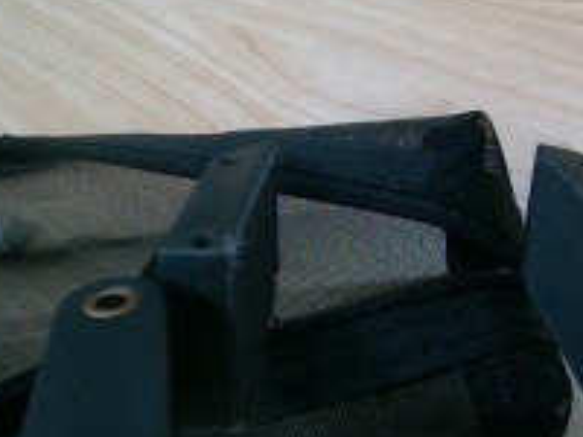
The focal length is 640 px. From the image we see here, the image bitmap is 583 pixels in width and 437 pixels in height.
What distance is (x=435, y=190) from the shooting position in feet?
0.466

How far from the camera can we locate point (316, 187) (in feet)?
0.480

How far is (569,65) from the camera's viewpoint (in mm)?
185

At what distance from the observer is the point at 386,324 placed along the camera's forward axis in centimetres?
10.7

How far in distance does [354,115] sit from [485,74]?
0.143 feet

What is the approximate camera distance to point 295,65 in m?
0.224

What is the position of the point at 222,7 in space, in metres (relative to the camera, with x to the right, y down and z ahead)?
(-0.027, -0.086, 0.254)

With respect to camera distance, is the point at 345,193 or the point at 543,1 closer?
the point at 345,193

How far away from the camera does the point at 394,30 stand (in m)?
0.217

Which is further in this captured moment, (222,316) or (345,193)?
(345,193)

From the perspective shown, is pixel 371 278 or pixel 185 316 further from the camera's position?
pixel 371 278

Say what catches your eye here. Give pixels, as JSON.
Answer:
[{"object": "pouch", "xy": [16, 199]}]

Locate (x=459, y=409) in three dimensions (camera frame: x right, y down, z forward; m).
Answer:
(0.029, 0.033, 0.109)

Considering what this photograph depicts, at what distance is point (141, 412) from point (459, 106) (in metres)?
0.158

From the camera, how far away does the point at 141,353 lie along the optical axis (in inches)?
2.51

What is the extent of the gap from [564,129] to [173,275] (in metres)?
0.140

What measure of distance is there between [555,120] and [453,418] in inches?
4.11

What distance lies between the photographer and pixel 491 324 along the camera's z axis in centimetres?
10.9
